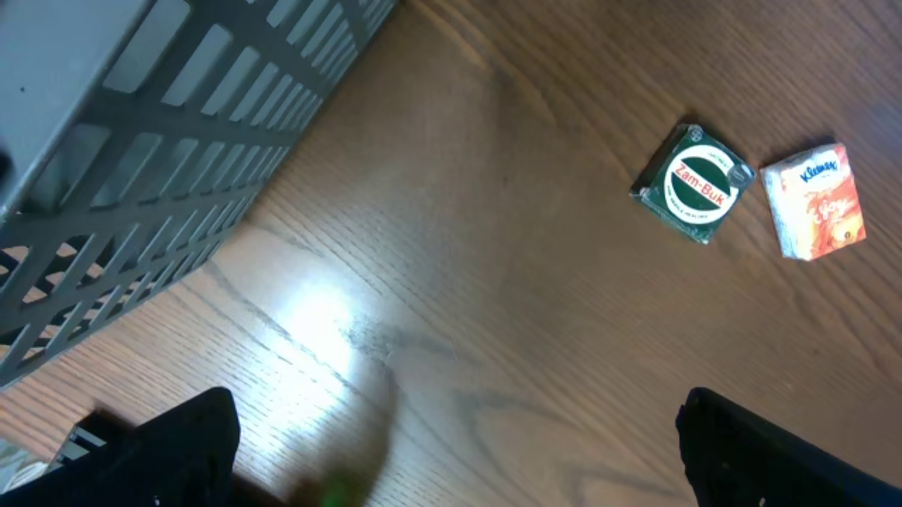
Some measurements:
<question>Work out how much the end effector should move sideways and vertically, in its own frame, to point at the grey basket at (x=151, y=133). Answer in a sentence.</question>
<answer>Shift 8.9 centimetres to the left and 4.5 centimetres up.</answer>
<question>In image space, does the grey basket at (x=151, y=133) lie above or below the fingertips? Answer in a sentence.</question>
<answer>In the photo, the grey basket at (x=151, y=133) is above the fingertips.</answer>
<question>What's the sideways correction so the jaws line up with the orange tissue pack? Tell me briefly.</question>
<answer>Close to 25.2 centimetres to the right.</answer>
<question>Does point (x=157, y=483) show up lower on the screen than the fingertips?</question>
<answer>Yes.</answer>
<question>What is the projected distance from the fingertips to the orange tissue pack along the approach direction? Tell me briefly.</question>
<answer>Roughly 24.1 centimetres.</answer>
